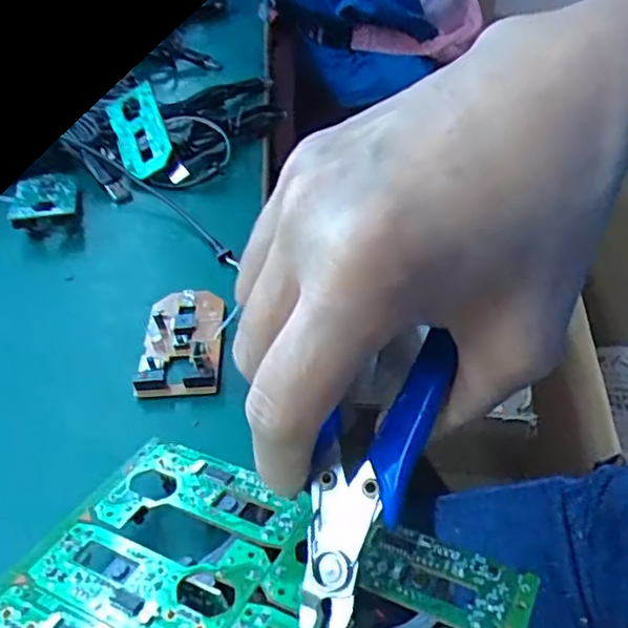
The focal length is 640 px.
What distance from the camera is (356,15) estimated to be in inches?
31.31

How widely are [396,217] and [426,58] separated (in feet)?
2.752

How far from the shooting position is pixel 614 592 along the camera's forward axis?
0.357m

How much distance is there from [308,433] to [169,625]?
72 mm

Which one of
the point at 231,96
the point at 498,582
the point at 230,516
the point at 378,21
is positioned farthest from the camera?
the point at 378,21

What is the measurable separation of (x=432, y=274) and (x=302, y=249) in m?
0.031

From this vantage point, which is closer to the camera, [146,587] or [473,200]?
[473,200]

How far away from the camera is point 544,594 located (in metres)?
0.369

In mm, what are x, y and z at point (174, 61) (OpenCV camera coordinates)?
(-132, -240, 605)

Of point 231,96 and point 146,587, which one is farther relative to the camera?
point 231,96

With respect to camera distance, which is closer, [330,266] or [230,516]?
[330,266]

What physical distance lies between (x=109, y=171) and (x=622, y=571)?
394 millimetres

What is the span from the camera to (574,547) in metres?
0.376

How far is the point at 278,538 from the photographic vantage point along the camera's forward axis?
201 millimetres

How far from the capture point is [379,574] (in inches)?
7.37

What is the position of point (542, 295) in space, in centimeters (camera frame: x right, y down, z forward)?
(5.6, -0.5, 15.7)

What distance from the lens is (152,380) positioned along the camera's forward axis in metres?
0.278

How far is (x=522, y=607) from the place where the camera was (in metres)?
0.176

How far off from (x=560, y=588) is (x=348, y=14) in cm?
69.0

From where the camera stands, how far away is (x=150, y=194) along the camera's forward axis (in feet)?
1.349

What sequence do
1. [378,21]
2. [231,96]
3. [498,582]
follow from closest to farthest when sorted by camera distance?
[498,582] < [231,96] < [378,21]

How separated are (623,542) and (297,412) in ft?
0.992

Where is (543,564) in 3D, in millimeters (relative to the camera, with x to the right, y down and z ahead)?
(136, 149, 378)
